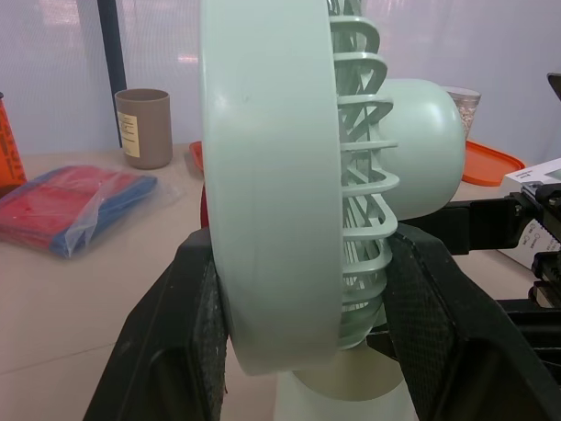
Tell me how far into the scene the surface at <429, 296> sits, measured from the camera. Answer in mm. Measured from the camera, the surface at <429, 296> is 66 millimetres away.
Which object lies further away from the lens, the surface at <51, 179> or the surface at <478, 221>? Between the surface at <51, 179> and the surface at <478, 221>, the object deeper in the scene is the surface at <51, 179>.
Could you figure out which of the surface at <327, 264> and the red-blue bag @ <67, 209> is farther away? Of the surface at <327, 264> and the red-blue bag @ <67, 209>, the one with the larger depth is the red-blue bag @ <67, 209>.
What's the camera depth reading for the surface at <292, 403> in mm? The z-distance from the camera to the surface at <292, 403> is 194 millimetres.
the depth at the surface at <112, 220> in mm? The depth of the surface at <112, 220> is 376 millimetres.
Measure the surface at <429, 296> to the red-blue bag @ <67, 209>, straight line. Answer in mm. A string stretched from the surface at <429, 296> to the red-blue bag @ <67, 209> would measure 375 millimetres.
